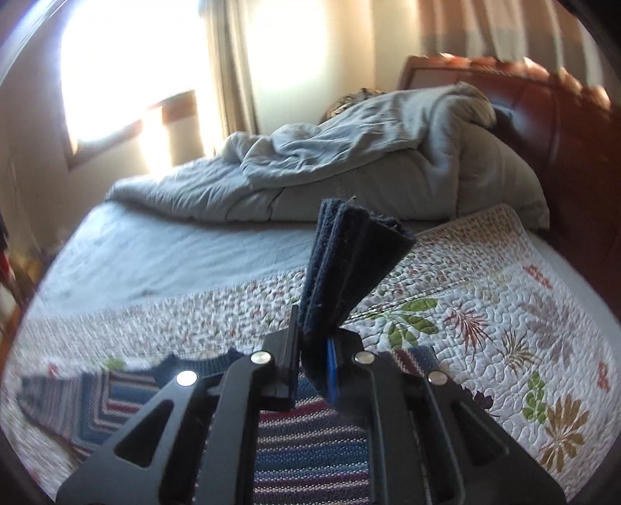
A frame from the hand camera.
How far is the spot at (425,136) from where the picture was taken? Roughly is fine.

51 centimeters, roughly.

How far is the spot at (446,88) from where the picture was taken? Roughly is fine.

55 centimeters, roughly.

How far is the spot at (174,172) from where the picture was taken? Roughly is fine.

91 centimeters, roughly.

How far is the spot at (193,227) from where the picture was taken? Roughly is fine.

70 centimeters, roughly.

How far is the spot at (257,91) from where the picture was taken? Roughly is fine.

130 centimeters, roughly.

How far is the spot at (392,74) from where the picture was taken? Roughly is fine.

127 centimeters, roughly.

